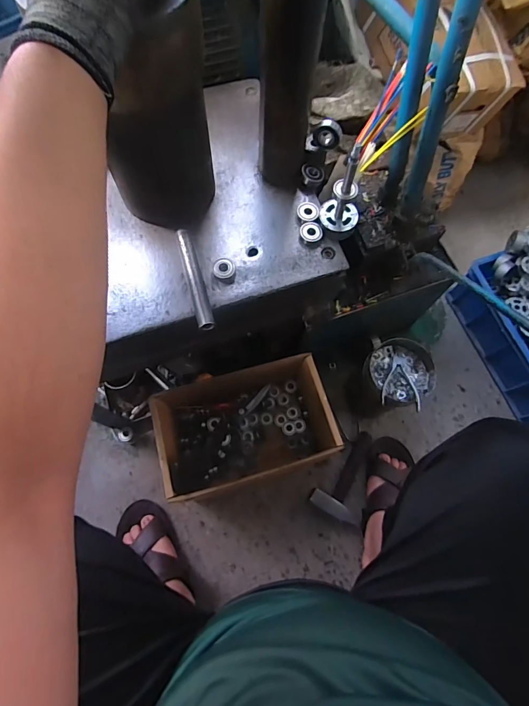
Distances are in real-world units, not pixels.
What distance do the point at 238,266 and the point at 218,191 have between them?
0.426 feet

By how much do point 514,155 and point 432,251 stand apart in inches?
29.87

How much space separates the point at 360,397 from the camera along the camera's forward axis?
0.922 metres

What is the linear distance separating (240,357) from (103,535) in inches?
16.43

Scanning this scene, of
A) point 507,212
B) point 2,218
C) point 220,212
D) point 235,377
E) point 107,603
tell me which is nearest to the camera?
point 2,218

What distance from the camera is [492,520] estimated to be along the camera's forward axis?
15.48 inches

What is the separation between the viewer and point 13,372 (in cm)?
16.8

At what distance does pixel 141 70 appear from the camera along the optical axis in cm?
32.0

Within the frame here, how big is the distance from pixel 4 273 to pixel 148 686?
43.9 centimetres

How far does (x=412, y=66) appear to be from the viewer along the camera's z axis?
46.8 cm

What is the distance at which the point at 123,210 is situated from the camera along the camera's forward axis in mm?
539

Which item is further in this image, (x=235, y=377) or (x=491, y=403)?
(x=491, y=403)

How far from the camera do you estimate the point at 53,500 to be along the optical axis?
192 millimetres

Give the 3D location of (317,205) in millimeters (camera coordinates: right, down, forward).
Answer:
(75, -211, 543)

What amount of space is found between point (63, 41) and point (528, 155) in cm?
141.9

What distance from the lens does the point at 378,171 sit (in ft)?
2.264

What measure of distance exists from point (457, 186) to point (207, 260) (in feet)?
2.868

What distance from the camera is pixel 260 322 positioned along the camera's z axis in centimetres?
66.3

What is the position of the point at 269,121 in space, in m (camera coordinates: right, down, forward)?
(0.006, -0.291, 0.477)

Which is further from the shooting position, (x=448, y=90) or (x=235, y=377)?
(x=235, y=377)

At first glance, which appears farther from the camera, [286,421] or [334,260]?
[286,421]

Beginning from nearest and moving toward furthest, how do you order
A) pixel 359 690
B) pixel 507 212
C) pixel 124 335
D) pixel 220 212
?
pixel 359 690 < pixel 124 335 < pixel 220 212 < pixel 507 212

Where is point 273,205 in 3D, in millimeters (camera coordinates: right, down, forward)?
(13, -212, 550)
